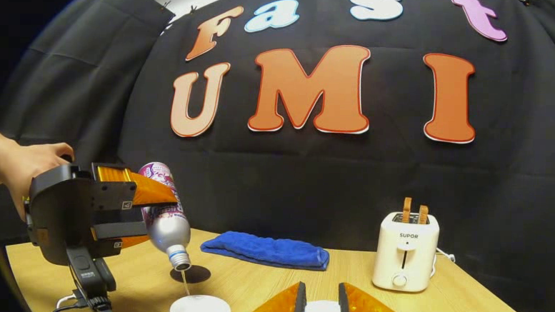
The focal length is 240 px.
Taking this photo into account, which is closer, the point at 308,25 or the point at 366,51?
the point at 366,51

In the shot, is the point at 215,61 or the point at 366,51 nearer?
the point at 366,51

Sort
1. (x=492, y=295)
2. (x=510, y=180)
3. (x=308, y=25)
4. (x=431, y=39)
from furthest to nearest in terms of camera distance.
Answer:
1. (x=308, y=25)
2. (x=431, y=39)
3. (x=510, y=180)
4. (x=492, y=295)

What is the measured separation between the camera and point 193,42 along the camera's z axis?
3.287 feet

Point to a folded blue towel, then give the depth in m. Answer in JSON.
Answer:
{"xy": [266, 250], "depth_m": 0.573}

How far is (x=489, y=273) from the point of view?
34.4 centimetres

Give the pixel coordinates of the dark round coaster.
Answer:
(189, 274)

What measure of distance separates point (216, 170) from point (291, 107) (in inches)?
13.96

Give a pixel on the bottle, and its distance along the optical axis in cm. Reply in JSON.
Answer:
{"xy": [165, 222], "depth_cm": 27.2}

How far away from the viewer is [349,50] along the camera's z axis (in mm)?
618

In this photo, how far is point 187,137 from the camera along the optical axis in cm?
86.8

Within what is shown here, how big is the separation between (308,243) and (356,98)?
496 mm

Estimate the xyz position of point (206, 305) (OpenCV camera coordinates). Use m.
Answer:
(-0.103, 0.208, 0.225)

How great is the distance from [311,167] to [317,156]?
39 mm

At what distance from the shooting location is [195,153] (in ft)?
2.749

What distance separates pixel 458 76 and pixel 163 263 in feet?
3.233

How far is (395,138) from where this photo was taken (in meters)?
0.539

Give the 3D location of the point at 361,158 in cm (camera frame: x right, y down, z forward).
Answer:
(22.3, 0.3, 58.5)

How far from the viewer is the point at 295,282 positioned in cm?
43.0

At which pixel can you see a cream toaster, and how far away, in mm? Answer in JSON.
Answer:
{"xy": [406, 250], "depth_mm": 323}

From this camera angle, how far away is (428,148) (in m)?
0.493
